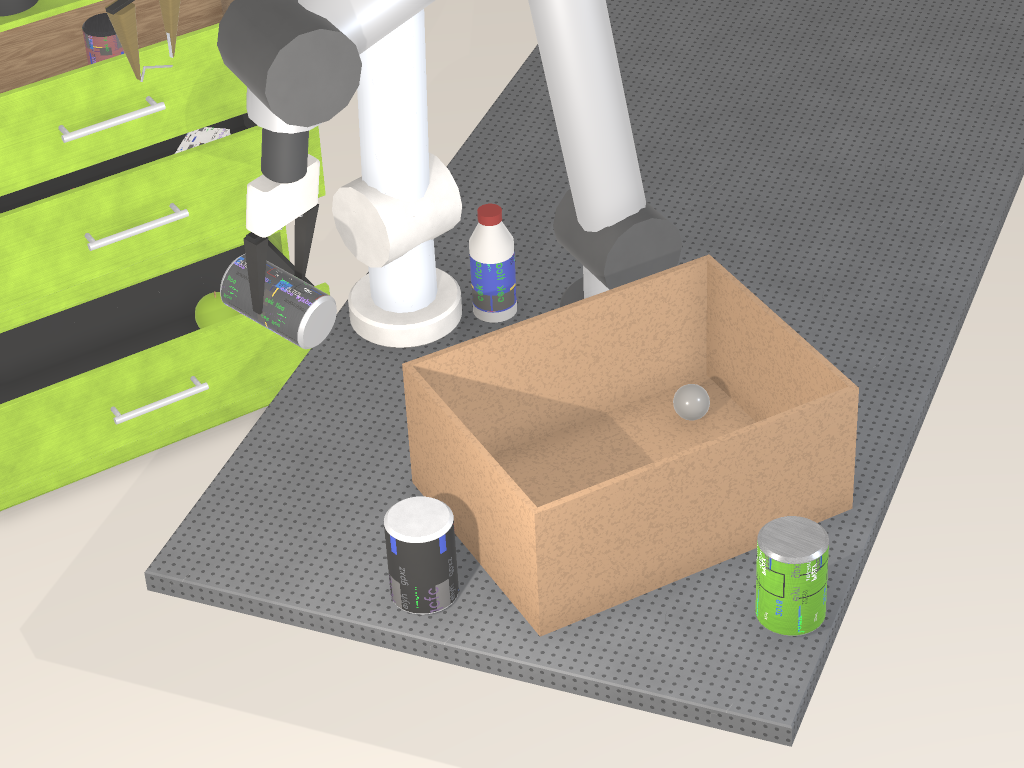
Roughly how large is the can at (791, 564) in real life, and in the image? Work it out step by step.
Physical size ~ 12.6 cm
Endpoints: (790, 635), (793, 516)
Size in pixels = sqrt((793 - 790)**2 + (635 - 516)**2) = 119 px
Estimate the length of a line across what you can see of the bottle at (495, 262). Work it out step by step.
Physical size ~ 5.4 cm
Endpoints: (470, 264), (514, 261)
Size in pixels = sqrt((514 - 470)**2 + (264 - 261)**2) = 44 px
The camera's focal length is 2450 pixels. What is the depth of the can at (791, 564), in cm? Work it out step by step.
Distance = focal length * physical size / size in pixels = 2450 * 12.6 / 119 = 259.4 cm
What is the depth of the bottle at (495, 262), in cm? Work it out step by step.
Distance = focal length * physical size / size in pixels = 2450 * 5.4 / 44 = 300.7 cm
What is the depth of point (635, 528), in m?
2.575
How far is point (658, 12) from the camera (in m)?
3.655
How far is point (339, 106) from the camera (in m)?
2.529
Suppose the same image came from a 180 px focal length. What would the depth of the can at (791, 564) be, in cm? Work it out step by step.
Distance = focal length * physical size / size in pixels = 180 * 12.6 / 119 = 19.1 cm
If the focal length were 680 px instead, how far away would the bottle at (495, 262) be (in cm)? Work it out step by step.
Distance = focal length * physical size / size in pixels = 680 * 5.4 / 44 = 83.5 cm
